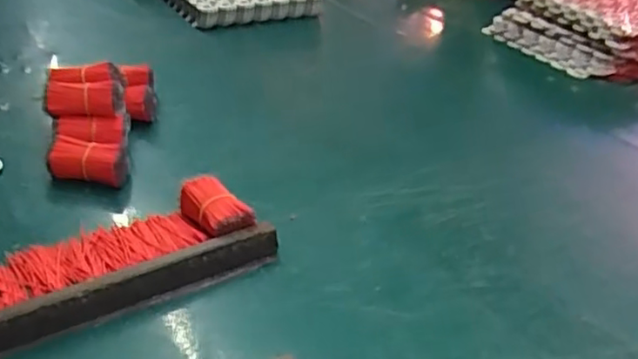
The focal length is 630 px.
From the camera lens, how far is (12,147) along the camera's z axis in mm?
598

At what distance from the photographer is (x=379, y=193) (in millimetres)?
573

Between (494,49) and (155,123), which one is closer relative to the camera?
(155,123)

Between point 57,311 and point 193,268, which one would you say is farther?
point 193,268

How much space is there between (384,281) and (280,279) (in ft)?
0.25

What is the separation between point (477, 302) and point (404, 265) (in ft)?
0.20

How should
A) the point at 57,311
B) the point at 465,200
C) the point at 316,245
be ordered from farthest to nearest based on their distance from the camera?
the point at 465,200
the point at 316,245
the point at 57,311

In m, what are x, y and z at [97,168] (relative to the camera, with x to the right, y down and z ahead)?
(-0.198, -0.010, 0.551)

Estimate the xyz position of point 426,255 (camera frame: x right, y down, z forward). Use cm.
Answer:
(8.4, 6.0, 49.4)

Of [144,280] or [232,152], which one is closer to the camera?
[144,280]

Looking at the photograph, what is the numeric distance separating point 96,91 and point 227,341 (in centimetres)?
31.6

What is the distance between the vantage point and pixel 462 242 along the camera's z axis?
0.52 metres

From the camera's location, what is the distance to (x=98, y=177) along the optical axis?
21.92 inches

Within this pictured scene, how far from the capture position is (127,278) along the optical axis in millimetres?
417

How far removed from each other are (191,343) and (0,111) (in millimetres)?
437

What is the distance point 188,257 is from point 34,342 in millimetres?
115

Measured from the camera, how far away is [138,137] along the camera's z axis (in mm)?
654

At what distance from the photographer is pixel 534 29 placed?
0.96m

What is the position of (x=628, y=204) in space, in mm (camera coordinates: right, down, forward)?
(281, 23, 585)

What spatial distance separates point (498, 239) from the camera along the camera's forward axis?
52.4 cm

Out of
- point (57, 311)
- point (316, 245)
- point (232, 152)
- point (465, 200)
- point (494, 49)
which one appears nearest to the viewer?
point (57, 311)

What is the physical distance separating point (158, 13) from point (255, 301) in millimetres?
744

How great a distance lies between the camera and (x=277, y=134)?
70.1 cm
